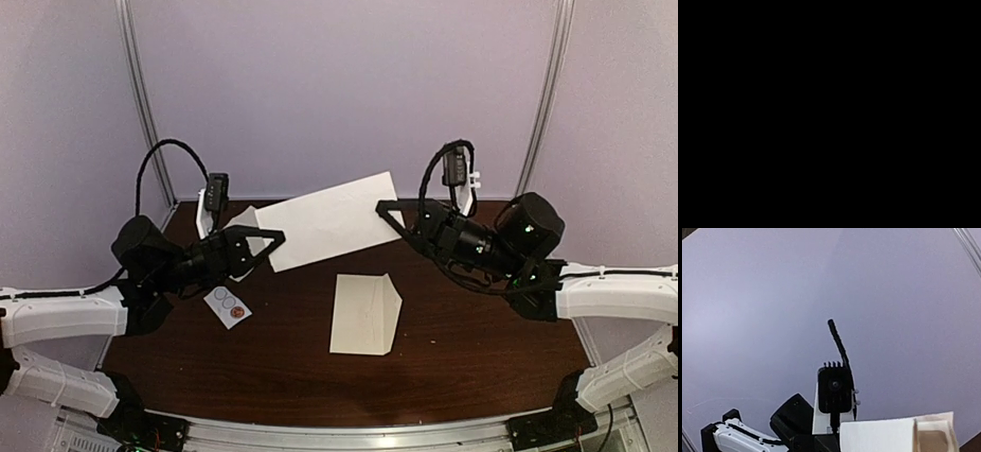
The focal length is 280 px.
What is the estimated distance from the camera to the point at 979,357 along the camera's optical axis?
0.75 metres

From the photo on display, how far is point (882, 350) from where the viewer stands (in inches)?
29.08

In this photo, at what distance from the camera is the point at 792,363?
28.58 inches

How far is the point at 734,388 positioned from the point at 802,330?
0.23 meters

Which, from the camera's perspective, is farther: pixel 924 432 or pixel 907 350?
pixel 907 350

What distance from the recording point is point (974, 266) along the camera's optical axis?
76.9cm

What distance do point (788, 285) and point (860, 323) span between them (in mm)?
215

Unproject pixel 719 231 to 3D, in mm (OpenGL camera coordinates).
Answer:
(-319, 317, -731)

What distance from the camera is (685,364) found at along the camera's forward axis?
710 millimetres

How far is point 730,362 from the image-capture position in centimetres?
71.7

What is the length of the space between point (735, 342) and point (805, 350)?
0.618ft

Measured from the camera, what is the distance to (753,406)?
71.5 cm

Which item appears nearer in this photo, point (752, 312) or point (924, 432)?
point (924, 432)

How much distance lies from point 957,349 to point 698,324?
728 mm

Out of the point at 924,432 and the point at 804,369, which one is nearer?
the point at 924,432

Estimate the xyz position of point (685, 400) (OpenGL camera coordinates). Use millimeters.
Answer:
(-409, -156, -706)

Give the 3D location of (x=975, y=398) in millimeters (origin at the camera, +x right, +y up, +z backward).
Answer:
(425, -165, -746)

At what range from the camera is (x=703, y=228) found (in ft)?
2.39

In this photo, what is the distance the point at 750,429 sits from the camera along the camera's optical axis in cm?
49.8

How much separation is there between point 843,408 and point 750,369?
478 millimetres

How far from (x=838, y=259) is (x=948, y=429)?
0.71 metres
